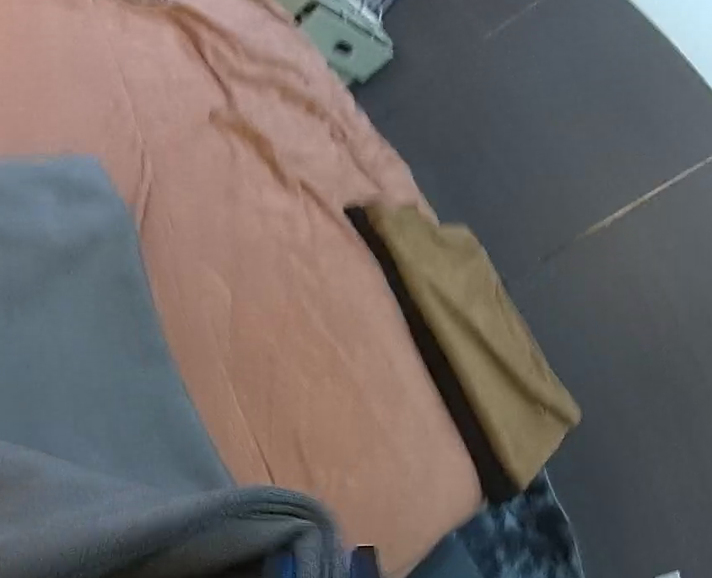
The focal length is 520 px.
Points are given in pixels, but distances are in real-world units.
Please give distance of pixel [571, 337] from pixel [331, 61]. Tell me briefly.
Looks like 1.10 meters.
how far away is pixel [329, 26] from the camera in this shot
Tell me briefly.
I'd say 1.42 meters.
Estimate the true distance between pixel [492, 349] and pixel [392, 313]. Tell me briefly.
Somewhere around 0.12 meters.
Is pixel [450, 302] more in the foreground than pixel [506, 19]?
yes
How far off is pixel [492, 349] from whoever took this picture? Tell me briefly.
That's 0.54 meters.
Estimate the camera's range to pixel [571, 337]. Tell me briefly.
Roughly 1.37 meters from the viewpoint.
